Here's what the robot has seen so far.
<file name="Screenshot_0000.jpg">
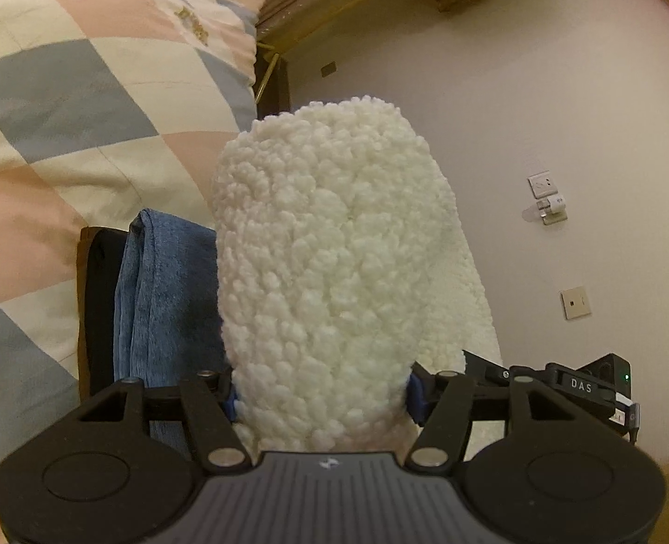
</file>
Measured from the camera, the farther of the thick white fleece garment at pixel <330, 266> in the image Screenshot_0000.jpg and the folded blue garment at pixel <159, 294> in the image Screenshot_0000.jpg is the folded blue garment.
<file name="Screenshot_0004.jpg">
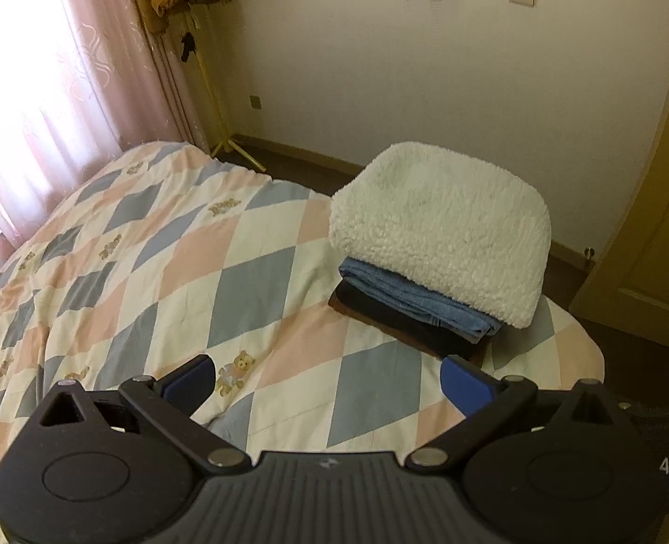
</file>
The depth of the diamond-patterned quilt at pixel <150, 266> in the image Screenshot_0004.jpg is 0.630m.
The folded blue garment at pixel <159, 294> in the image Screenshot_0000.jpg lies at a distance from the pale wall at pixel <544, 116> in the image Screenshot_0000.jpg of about 1.306m.
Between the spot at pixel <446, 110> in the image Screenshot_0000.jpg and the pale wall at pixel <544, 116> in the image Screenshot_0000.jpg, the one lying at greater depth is the spot at pixel <446, 110> in the image Screenshot_0000.jpg.
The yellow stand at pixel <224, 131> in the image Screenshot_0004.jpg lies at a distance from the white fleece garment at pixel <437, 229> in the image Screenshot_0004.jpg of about 1.910m.
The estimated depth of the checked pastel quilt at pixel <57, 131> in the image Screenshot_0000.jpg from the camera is 0.216m.
